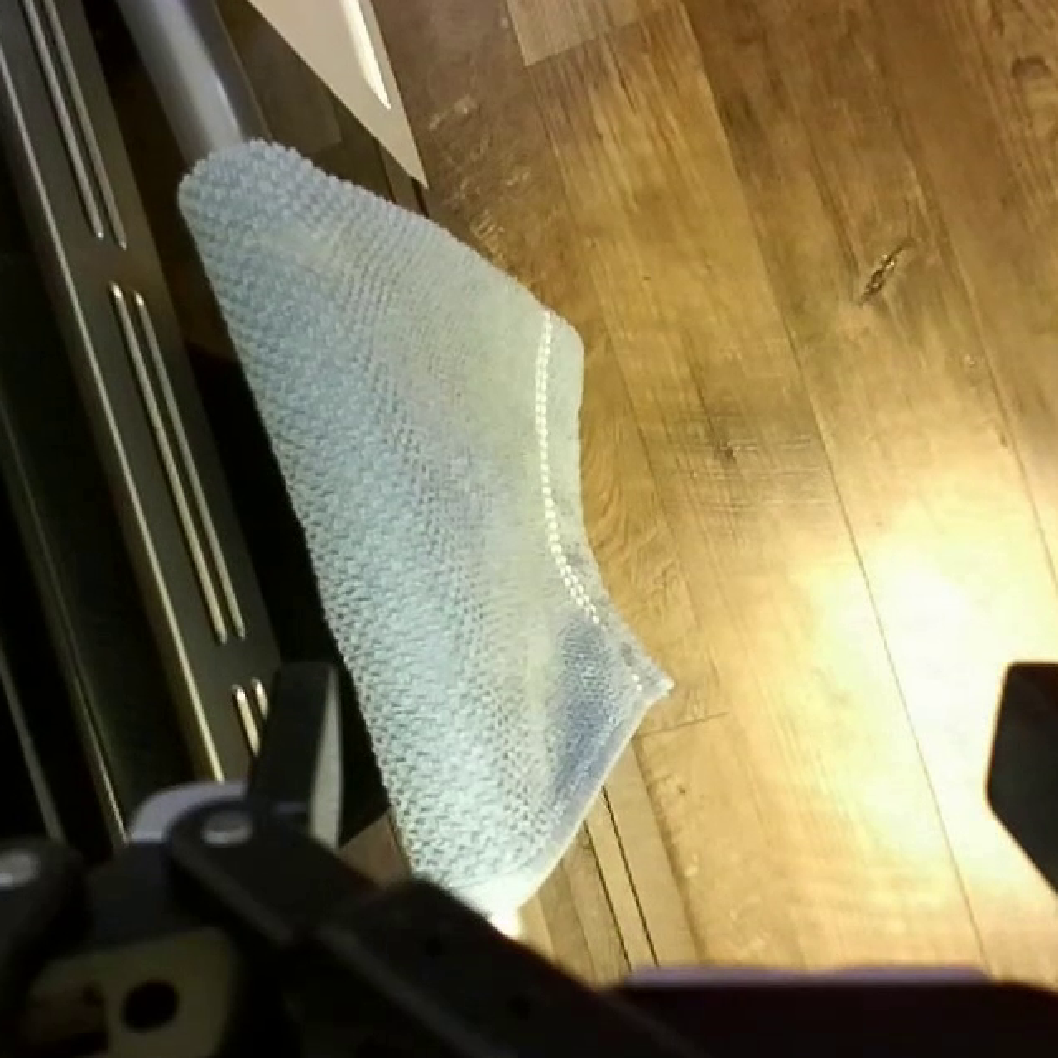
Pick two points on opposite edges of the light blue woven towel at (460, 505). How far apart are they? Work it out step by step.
Physical size ≈ 20.7 cm
Edges: (348, 183), (575, 832)
Size in the image = sqrt((575 - 348)^2 + (832 - 183)^2) = 688 px
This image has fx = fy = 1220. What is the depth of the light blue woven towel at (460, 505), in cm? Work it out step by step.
Distance = focal length * physical size / size in the image = 1220 * 20.7 / 688 = 36.7 cm
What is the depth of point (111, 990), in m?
0.113
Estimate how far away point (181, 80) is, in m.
0.344
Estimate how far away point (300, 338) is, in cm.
33.1
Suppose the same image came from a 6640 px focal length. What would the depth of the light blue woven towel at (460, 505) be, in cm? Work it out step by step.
Distance = focal length * physical size / size in the image = 6640 * 20.7 / 688 = 199.8 cm
